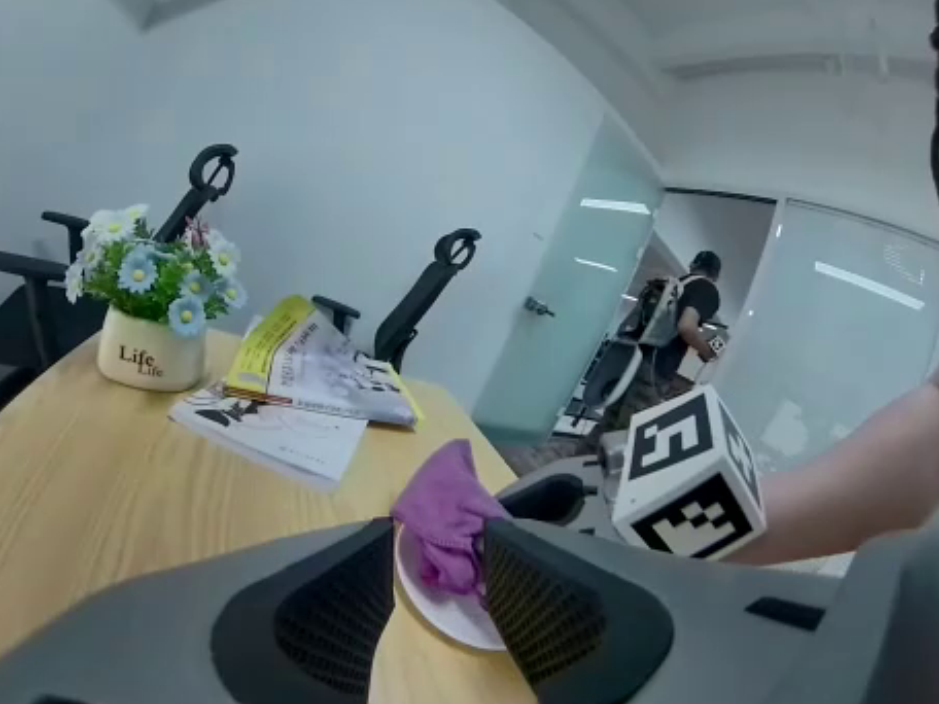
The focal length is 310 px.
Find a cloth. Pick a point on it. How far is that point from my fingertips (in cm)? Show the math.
Where the fingertips would meet: at (461, 512), depth ≈ 11.0 cm
Cloth: at (441, 515), depth ≈ 22.3 cm
Ahead = object depth - fingertip depth = 22.3 - 11.0 = 11.3 cm
Right of the fingertips ≈ -0.7 cm
Down from the fingertips ≈ 5.8 cm
Distance = sqrt(ahead^2 + right^2 + down^2) = sqrt(11.3^2 + (-0.7)^2 + 5.8^2) = 12.7 cm
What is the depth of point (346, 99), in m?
1.097
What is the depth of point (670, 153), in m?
1.889
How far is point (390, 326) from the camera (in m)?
1.247
